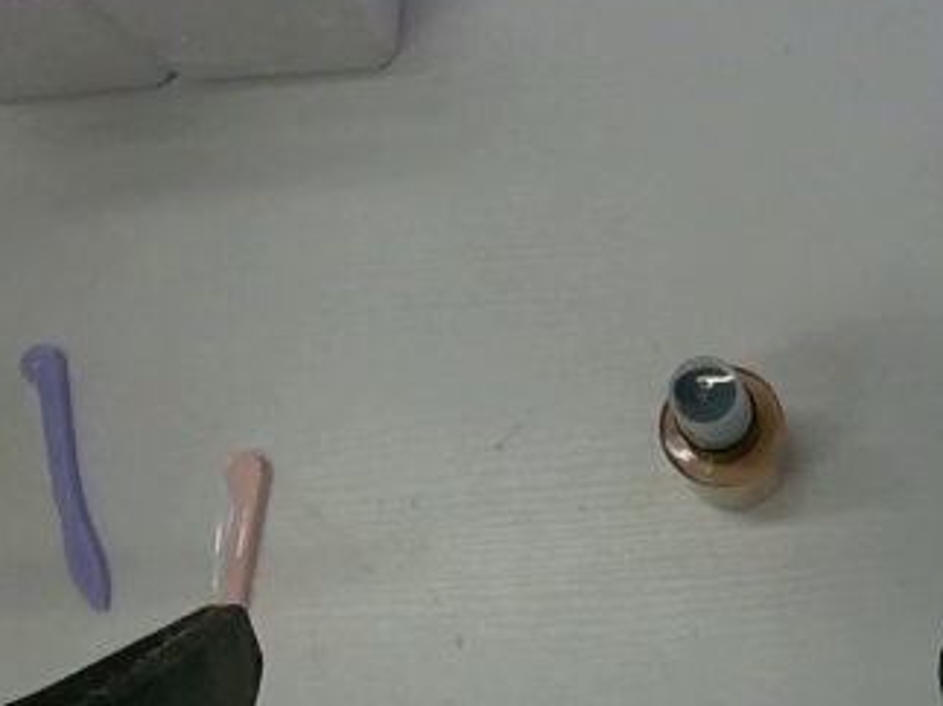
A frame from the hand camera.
Rotate the picture 270 degrees clockwise. Does the thin peach stick at pixel [243, 523] end up above or below the thin lilac-blue stick at pixel [65, 509]?
Above
Suppose the right side of the image were blacked out. Would the thin lilac-blue stick at pixel [65, 509] be hidden?
No
